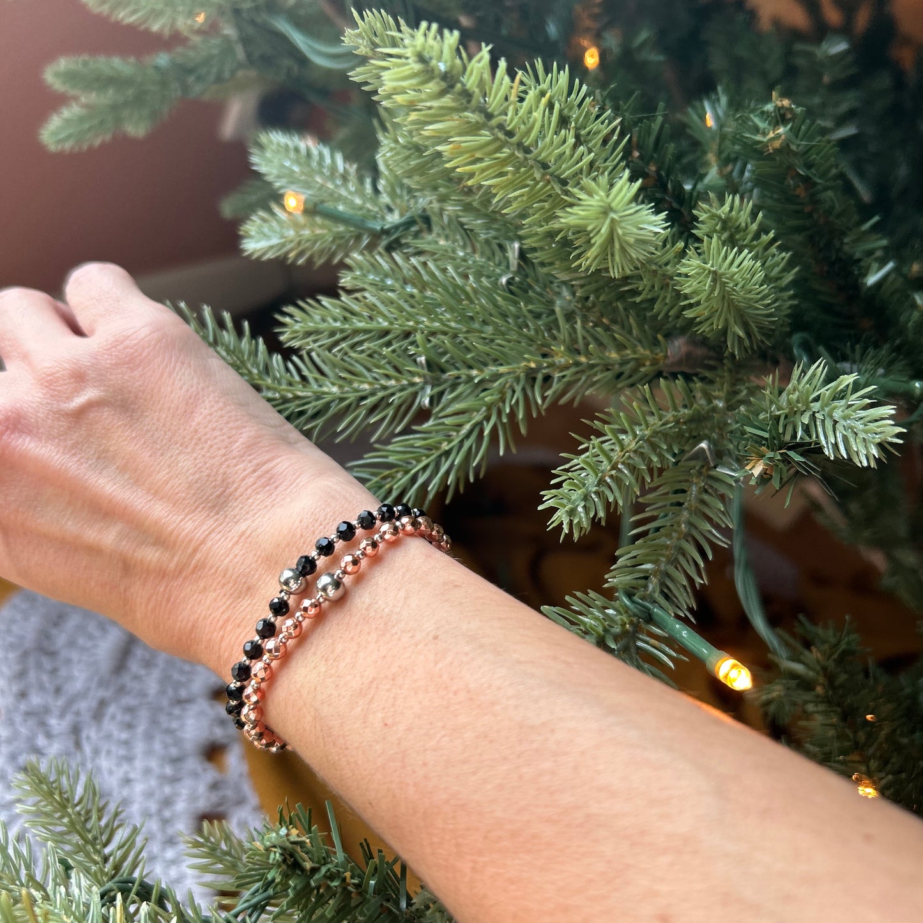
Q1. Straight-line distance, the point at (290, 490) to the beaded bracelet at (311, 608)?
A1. About 0.037 m

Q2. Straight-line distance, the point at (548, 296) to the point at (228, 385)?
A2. About 0.086 m

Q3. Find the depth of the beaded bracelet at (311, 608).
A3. About 0.215 m

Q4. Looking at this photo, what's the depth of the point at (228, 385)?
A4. About 0.260 m

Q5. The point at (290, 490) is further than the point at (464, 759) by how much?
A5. About 0.057 m

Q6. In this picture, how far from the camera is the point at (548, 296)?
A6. About 0.241 m

